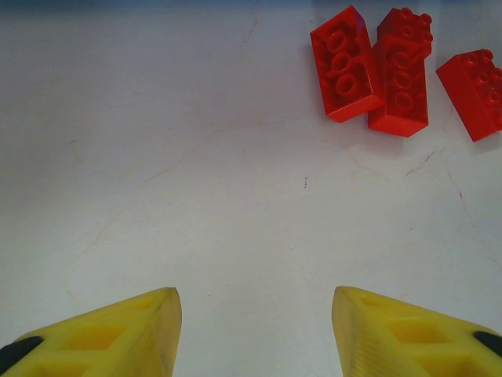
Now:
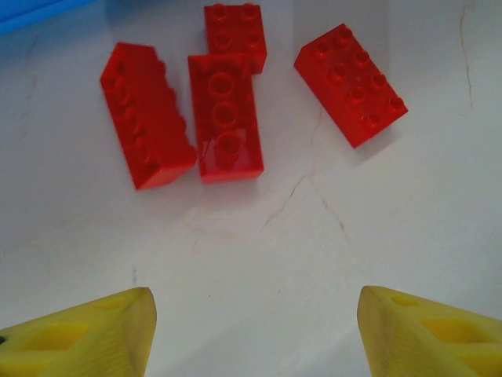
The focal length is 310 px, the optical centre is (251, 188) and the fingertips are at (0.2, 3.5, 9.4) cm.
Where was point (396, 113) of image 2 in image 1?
out of view
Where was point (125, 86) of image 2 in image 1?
[339, 39]
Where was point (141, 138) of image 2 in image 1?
[347, 76]
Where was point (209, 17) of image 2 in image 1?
[397, 15]
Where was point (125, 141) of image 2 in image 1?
[324, 79]
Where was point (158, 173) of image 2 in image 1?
[362, 100]
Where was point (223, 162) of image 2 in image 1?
[399, 112]
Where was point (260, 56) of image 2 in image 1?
[426, 52]
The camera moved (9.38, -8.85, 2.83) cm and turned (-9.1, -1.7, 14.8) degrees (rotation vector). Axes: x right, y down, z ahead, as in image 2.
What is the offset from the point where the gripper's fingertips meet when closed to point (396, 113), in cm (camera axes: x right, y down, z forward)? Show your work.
In image 1: out of view, so can't triangulate
Depth ≈ 17.0 cm
Right of the camera = (x - centre x) * depth / focal length = (396 - 251) * 17.0 / 310 = 8.0 cm
Down from the camera = (y - centre y) * depth / focal length = (113 - 188) * 17.0 / 310 = -4.1 cm
Offset = (right, down, depth) - fingertips = (8.0, -4.1, 17.0) - (0.2, 3.5, 9.4) = (7.8, -7.6, 7.6) cm
Would closing now pinch that exact spot? no
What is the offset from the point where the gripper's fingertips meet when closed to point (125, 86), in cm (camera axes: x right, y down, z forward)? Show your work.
In image 1: (339, 39)
Lens distortion: small
With the camera's turn undone = (339, 39) rotated by (9.1, 1.7, -14.8) degrees = (306, -50)
Disparity in x = 306 - 125 = 181 px
Pixels from centre = 306 - 251 = 55 px
Depth = (focal length * move right - pixels from centre * move ahead) / disparity = (310 * 9.38 - 55 * 2.83) / 181 = (2907.8 - 155.65) / 181 = 2752.15 / 181 = 15.2 cm
Right of the camera ≈ -6.3 cm
Down from the camera ≈ -5.1 cm
Offset = (right, down, depth) - fingertips = (-6.3, -5.1, 15.2) - (0.2, 3.5, 9.4) = (-6.5, -8.6, 5.8) cm
Would closing now pinch that exact spot? no
